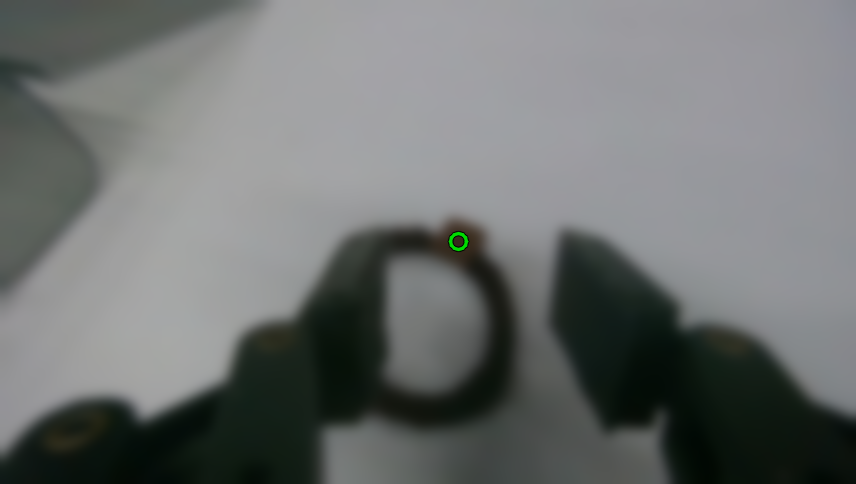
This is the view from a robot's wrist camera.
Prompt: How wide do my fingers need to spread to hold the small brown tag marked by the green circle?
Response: 1.4 cm

